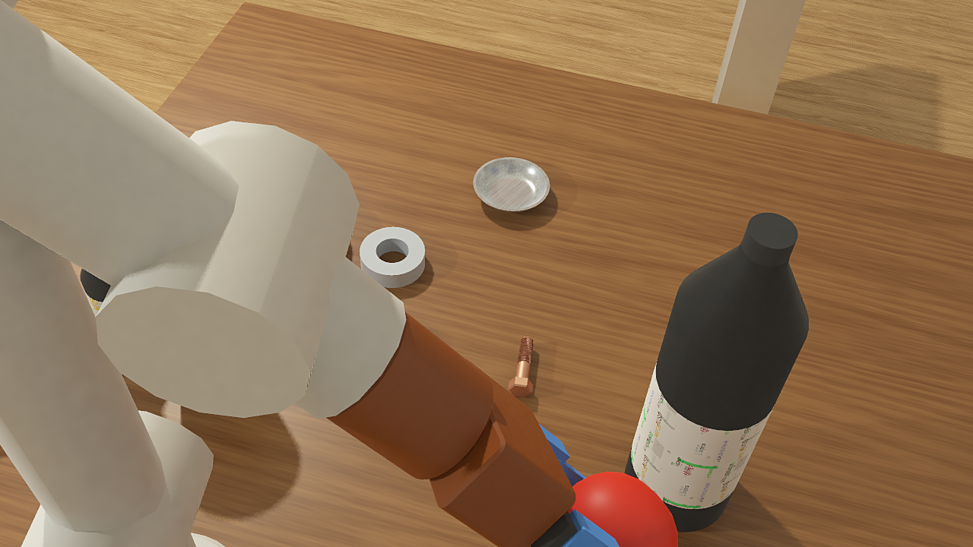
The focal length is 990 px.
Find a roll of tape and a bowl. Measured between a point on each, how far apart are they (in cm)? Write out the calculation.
Roll of tape: pixel (393, 243), depth ≈ 98.2 cm
Bowl: pixel (511, 184), depth ≈ 105.4 cm
Offset across the image ≈ 13.5 cm
Depth offset = 105.4 - 98.2 = 7.2 cm
Distance = √(offset across the image² + depth offset²) = √(13.5² + 7.2²) = 15.3 cm
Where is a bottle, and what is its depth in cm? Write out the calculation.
Location: (720, 373)
Edges: (662, 341), (778, 396)
Size in the image = √((778 - 662)² + (396 - 341)²) = 128 px
Physical size ≈ 8.4 cm
Depth = focal length × physical size / size in the image = 990 × 8.4 / 128 = 65.0 cm
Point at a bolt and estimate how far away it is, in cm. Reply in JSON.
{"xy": [523, 370], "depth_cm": 88.5}
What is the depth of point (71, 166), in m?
0.355
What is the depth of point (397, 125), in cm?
111.4
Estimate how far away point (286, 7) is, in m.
2.675
